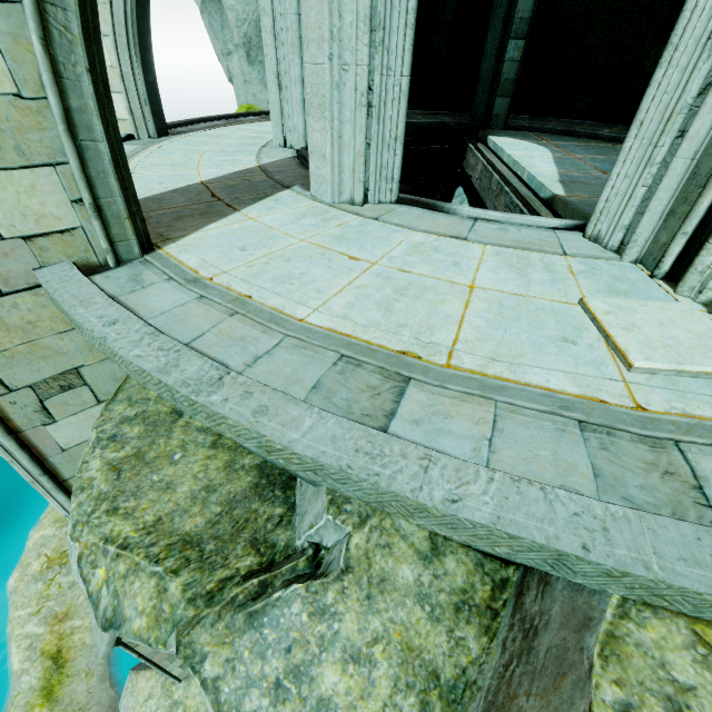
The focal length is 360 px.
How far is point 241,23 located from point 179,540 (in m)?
15.0

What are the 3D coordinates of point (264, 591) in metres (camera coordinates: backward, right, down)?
(-1.86, -0.48, 1.23)

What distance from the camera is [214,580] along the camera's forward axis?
195 cm

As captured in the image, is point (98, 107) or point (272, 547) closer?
point (272, 547)

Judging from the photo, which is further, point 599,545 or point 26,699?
point 26,699

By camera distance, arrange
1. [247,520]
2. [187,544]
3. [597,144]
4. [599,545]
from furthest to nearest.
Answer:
1. [597,144]
2. [247,520]
3. [187,544]
4. [599,545]

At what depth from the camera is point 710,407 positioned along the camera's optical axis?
6.31ft

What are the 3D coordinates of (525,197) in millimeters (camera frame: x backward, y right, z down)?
(-5695, 2714, -2536)

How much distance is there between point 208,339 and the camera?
2.25m

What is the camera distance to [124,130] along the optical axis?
7316mm

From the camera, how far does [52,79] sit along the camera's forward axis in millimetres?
2229

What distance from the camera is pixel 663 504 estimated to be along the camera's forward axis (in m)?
1.49

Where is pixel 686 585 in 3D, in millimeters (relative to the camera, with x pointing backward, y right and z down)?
(-1167, 1085, 753)

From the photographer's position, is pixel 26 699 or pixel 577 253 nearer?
pixel 577 253

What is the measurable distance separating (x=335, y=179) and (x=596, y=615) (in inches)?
174

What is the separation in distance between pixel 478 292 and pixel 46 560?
65.7 ft

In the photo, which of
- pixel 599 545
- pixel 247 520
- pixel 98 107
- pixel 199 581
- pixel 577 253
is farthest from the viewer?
pixel 577 253

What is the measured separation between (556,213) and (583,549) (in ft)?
17.0

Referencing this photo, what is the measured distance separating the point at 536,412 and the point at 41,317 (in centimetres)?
371

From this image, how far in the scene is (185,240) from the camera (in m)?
3.43

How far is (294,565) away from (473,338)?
173cm

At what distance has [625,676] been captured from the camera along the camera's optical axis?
1183 millimetres

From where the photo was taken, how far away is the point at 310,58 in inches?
145
